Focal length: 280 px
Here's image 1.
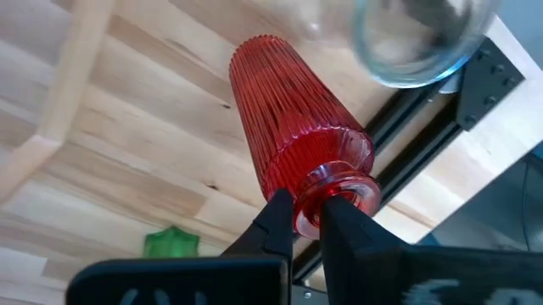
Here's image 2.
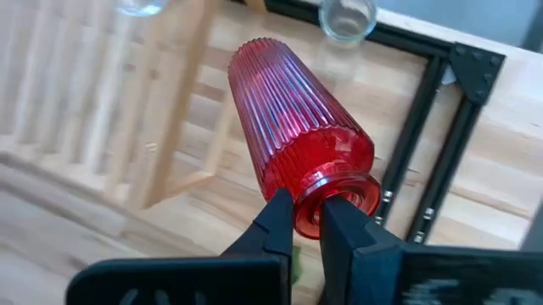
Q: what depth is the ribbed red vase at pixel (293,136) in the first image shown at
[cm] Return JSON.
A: {"result_cm": 10.8}
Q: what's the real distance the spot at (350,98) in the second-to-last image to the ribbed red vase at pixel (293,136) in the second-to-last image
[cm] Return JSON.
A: {"result_cm": 16.0}
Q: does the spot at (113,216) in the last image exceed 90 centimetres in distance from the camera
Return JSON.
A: {"result": false}
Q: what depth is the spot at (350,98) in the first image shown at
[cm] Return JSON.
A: {"result_cm": 25.0}
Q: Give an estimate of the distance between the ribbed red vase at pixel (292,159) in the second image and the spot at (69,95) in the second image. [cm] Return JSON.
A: {"result_cm": 25.0}
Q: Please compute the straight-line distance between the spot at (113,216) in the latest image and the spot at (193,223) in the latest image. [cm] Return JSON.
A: {"result_cm": 13.8}
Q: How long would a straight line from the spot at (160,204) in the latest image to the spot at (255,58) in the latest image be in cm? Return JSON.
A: {"result_cm": 34.1}
